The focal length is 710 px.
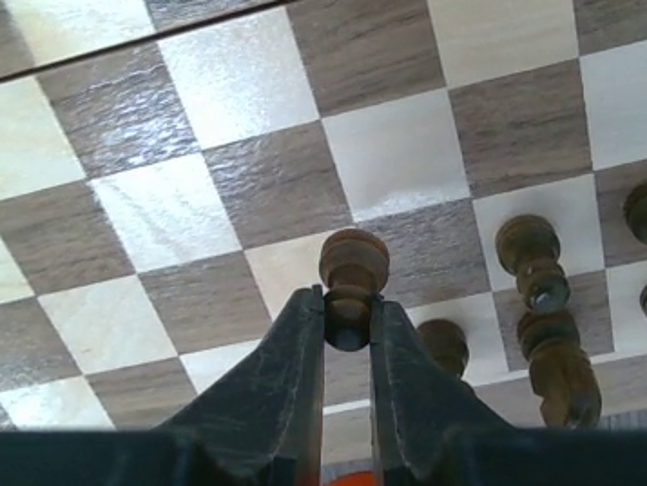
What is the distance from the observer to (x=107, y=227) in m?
0.188

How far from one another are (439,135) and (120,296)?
9.8 centimetres

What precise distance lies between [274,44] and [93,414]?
0.131 meters

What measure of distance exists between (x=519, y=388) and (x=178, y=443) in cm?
18.4

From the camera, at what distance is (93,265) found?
0.637 feet

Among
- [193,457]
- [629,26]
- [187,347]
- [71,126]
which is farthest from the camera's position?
[187,347]

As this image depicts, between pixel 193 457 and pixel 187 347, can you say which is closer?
pixel 193 457

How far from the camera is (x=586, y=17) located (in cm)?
15.1

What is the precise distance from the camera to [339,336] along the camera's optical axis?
0.137 m

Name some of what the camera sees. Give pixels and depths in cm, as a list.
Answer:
- dark pawn [354,262]: 15.4 cm
- board [144,22]: 15.9 cm

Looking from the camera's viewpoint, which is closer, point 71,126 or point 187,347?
point 71,126

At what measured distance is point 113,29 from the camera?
0.160 meters

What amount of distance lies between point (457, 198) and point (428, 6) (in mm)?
48

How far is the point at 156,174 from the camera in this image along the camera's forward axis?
17.9 cm

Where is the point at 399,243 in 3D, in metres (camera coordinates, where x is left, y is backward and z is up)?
(-0.020, -0.185, 0.000)

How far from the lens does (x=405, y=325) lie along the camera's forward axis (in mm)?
120

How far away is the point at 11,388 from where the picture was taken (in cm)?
22.0

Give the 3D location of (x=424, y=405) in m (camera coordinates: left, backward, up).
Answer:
(-0.012, -0.086, -0.020)
